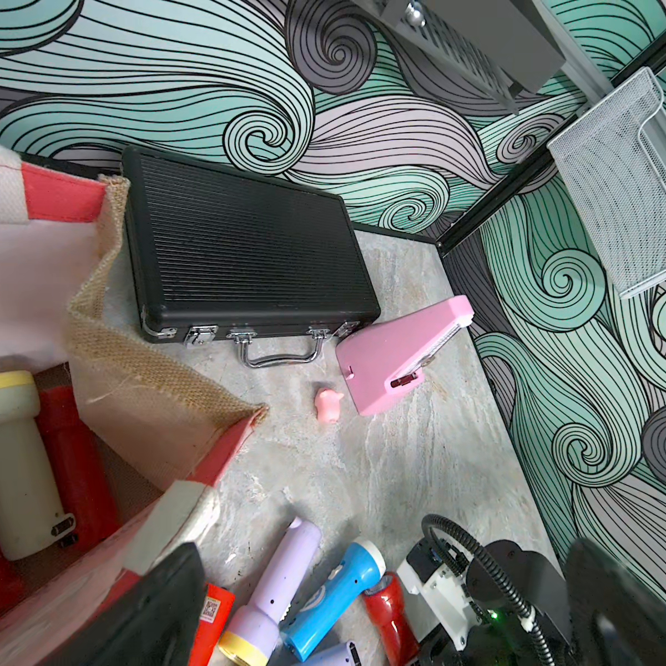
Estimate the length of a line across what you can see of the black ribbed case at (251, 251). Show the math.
Physical size ~ 21.1 cm
Endpoints: (247, 172), (256, 336)
Apparent size = sqrt((256 - 247)**2 + (336 - 172)**2) = 164 px
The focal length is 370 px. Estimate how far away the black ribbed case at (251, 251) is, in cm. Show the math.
Distance from the camera = focal length * physical size / apparent size = 370 * 21.1 / 164 = 47.6 cm
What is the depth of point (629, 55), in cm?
57.2
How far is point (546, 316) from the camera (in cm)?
73.7
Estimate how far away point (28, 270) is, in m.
0.225
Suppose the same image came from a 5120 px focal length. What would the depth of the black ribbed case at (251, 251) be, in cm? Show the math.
Distance from the camera = focal length * physical size / apparent size = 5120 * 21.1 / 164 = 658.7 cm
